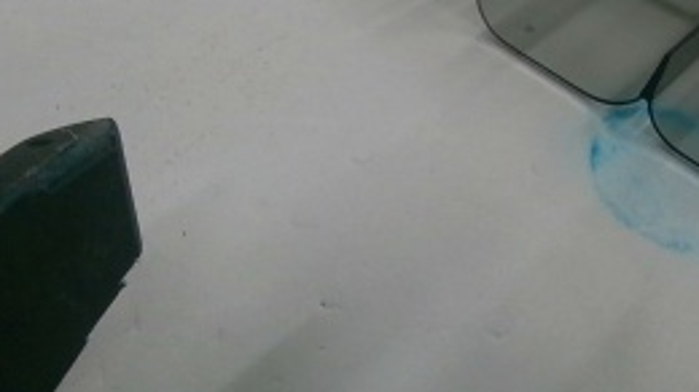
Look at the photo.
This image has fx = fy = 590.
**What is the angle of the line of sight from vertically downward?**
36 deg

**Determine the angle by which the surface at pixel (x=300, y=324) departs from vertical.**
90 deg

